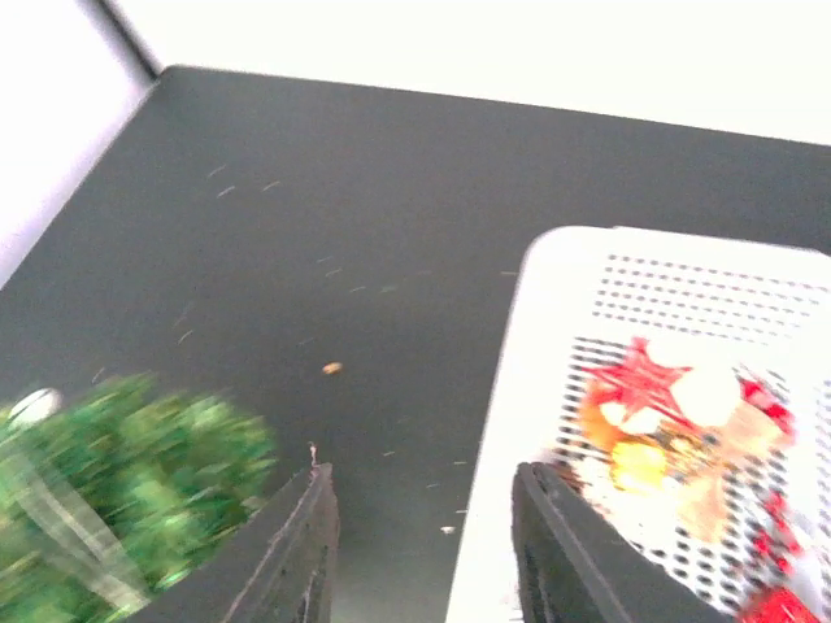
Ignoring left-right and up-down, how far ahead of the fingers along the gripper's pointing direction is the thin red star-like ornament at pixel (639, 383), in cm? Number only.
27.5
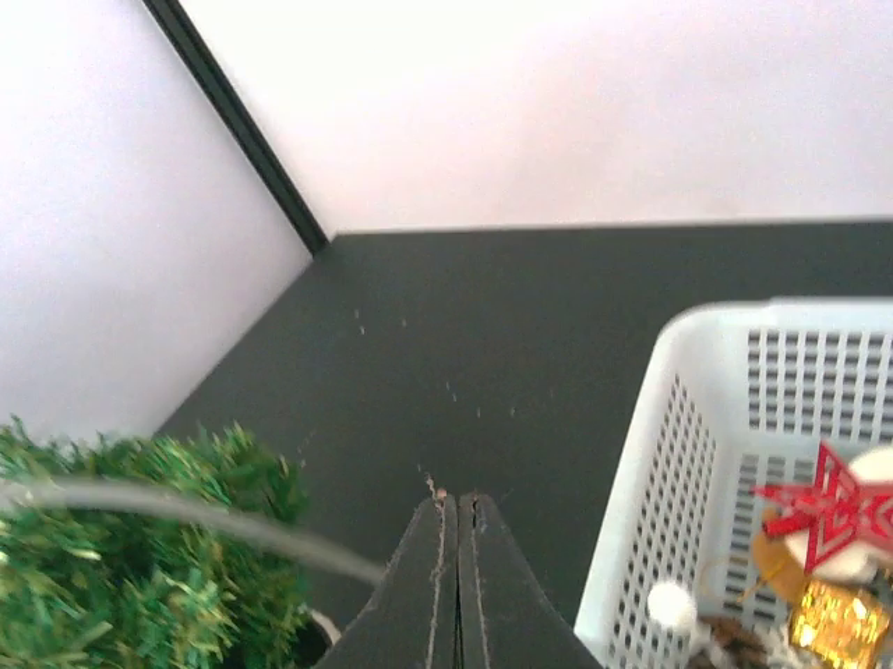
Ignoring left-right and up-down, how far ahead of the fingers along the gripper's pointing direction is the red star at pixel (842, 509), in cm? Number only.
16.9
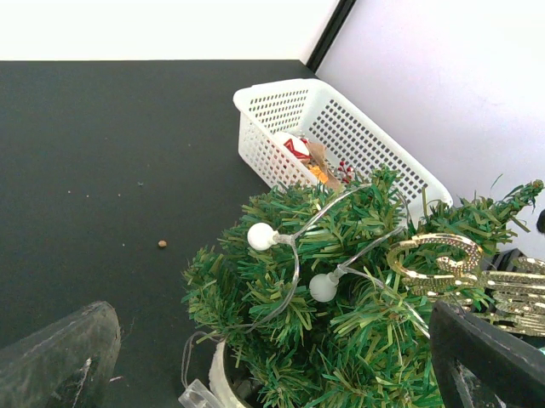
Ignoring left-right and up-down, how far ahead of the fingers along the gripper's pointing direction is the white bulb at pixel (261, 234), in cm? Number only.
8.7
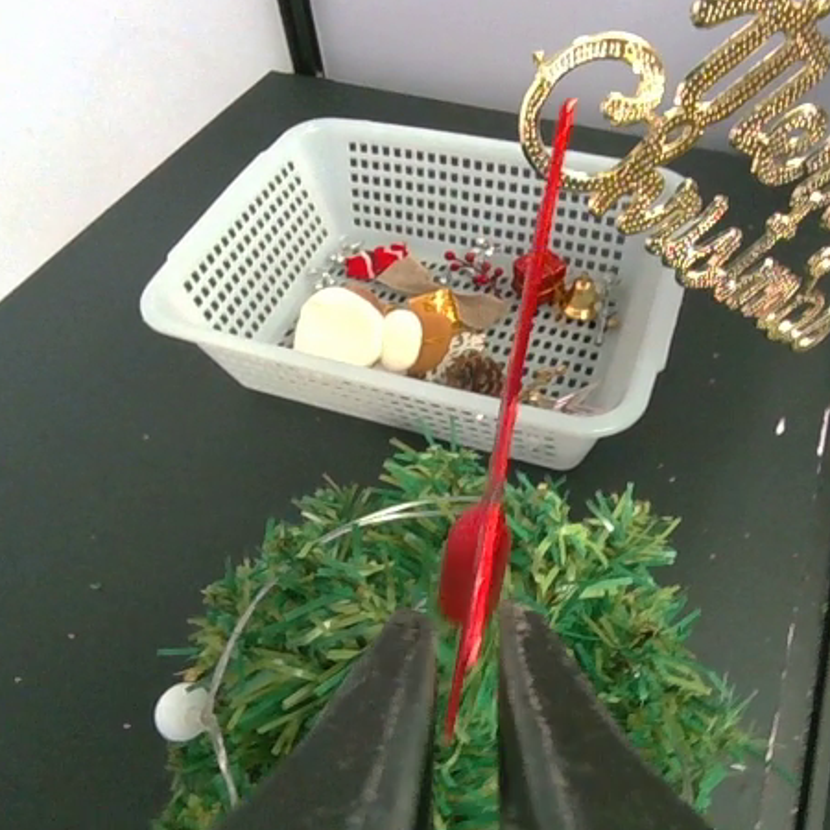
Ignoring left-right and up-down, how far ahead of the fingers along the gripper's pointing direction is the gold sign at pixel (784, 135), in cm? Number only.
11.9
